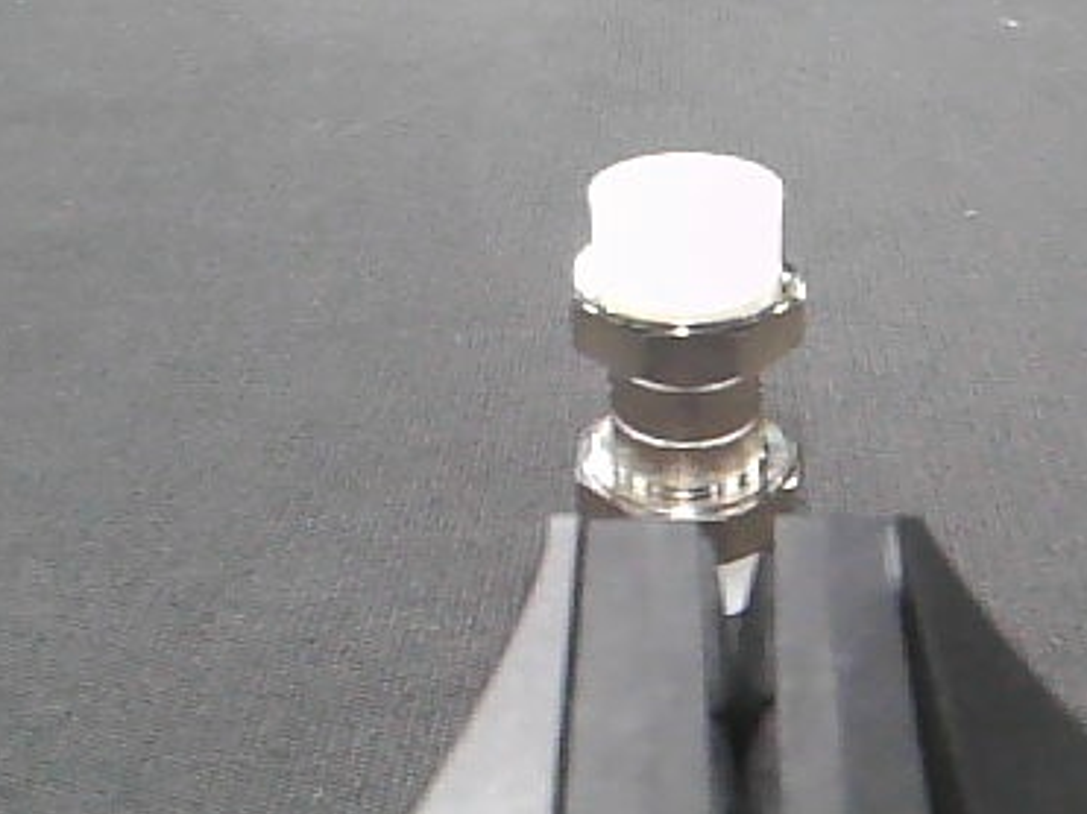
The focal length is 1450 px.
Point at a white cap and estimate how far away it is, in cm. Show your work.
Pixel: (687, 221)
Edges: (593, 238), (780, 238)
Apparent size = 780 - 593 = 187 px
Physical size ~ 3.8 cm
Distance from the camera = focal length * physical size / apparent size = 1450 * 3.8 / 187 = 29.5 cm
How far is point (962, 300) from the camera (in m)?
0.46
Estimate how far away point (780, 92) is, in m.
0.62
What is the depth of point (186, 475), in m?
0.36
